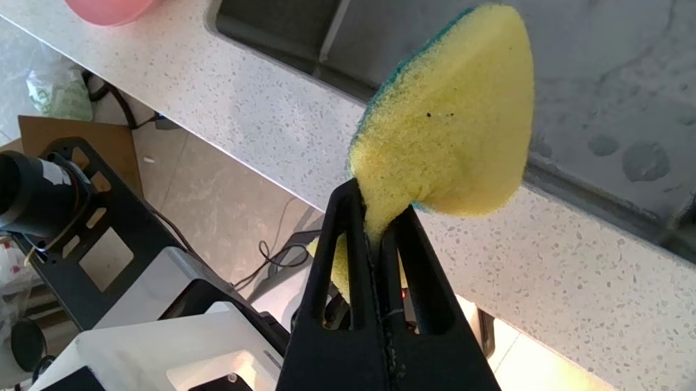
Q: How far into the scene is the surface at <667, 187>, counting from the camera? Answer in metres.
A: About 0.5 m from the camera.
Q: If you measured from the camera, would the surface at <585, 247> or the surface at <284, 220> be closer?
A: It's the surface at <585, 247>.
Q: Any idea how far the surface at <94, 86> is from the surface at <39, 138>? Answer in metres.
A: Best guess: 0.5 m.
Q: For the surface at <39, 138> and the surface at <94, 86>, which is farther from the camera?
A: That's the surface at <94, 86>.
Q: Need to know the nearer one: the surface at <527, 322> or the surface at <39, 335>.
A: The surface at <527, 322> is in front.
Q: I'd like to know the distance between the surface at <667, 187> and the surface at <527, 322>. Answer in metres.
A: About 0.3 m apart.
Q: In three-dimensional space, how far apart are the surface at <284, 220> and the surface at <39, 335>? Answer in metres.
A: Straight line: 1.0 m.
